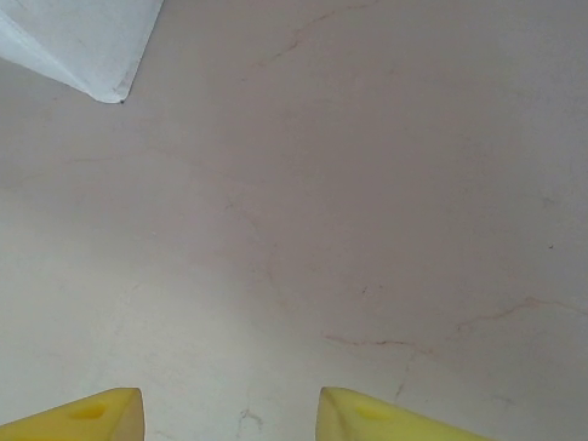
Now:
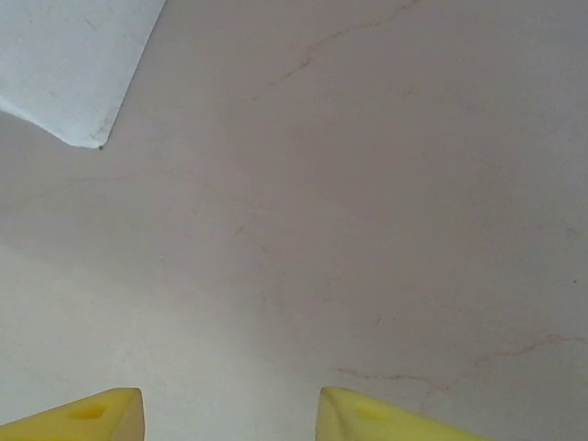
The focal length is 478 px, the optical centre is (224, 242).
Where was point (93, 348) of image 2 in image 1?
[87, 323]
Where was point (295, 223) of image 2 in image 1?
[284, 198]
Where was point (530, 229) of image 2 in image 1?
[508, 199]
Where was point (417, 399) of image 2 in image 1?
[403, 363]
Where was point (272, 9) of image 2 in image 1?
out of view
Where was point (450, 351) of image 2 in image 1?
[433, 317]
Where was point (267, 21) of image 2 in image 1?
[256, 5]
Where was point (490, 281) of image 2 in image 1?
[471, 249]
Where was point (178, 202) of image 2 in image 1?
[171, 180]
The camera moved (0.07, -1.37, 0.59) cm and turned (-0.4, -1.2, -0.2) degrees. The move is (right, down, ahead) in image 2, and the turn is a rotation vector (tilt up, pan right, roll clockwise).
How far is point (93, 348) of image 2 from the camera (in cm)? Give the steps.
In image 1: (87, 323)
Lens distortion: small
Corrected for the turn = (87, 323) rotated by (0.4, 1.2, 0.2) degrees = (98, 319)
Shift in y = 319 - 348 = -29 px
Pixels from centre = 319 - 242 = 77 px
Depth = (focal length · move down - pixels from centre · move ahead) / shift = (478 · (-1.37) - 77 · 0.59) / (-29) = (-654.86 - 45.43) / (-29) = -700.29 / (-29) = 24.1 cm
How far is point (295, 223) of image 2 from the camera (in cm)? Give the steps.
In image 1: (284, 198)
Lens distortion: small
Corrected for the turn = (284, 198) rotated by (0.4, 1.2, 0.2) degrees = (294, 195)
Shift in y = 195 - 223 = -28 px
Pixels from centre = 195 - 242 = -47 px
Depth = (focal length · move down - pixels from centre · move ahead) / shift = (478 · (-1.37) - (-47) · 0.59) / (-28) = (-654.86 - (-27.73)) / (-28) = -627.13 / (-28) = 22.4 cm
